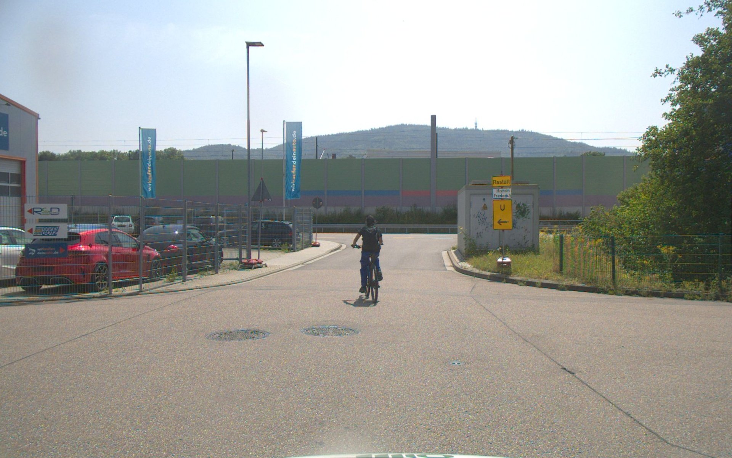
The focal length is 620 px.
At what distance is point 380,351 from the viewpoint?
728cm

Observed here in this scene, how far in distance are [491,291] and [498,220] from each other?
5.24 metres

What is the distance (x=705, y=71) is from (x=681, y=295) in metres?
8.66

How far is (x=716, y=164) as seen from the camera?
17891 millimetres

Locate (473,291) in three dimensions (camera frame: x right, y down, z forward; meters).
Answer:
(2.34, 1.46, 14.25)

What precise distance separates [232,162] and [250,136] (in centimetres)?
4207

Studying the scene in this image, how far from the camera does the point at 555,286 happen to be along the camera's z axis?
15.7 m

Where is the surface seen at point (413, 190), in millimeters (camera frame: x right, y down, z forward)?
(4052, -3285, 60694)

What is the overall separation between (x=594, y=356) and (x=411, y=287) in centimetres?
758

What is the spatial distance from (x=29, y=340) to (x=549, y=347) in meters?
6.64

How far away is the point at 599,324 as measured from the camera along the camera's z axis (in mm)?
9483

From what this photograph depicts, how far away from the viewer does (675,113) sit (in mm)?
19066

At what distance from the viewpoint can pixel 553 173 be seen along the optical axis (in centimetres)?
5902

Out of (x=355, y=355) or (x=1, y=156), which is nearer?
(x=355, y=355)

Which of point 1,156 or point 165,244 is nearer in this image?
point 165,244

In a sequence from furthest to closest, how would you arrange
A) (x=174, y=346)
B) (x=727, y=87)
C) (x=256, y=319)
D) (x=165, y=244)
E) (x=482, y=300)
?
(x=727, y=87), (x=165, y=244), (x=482, y=300), (x=256, y=319), (x=174, y=346)

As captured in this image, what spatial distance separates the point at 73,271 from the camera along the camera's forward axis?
13536mm

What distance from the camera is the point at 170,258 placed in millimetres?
15497

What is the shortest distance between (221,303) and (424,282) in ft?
20.6

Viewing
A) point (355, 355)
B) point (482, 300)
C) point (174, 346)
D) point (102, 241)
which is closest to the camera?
point (355, 355)

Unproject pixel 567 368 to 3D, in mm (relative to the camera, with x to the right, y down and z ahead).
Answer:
(2139, 1498, 6743)

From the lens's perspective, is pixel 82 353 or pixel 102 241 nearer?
pixel 82 353

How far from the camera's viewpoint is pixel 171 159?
63.7m
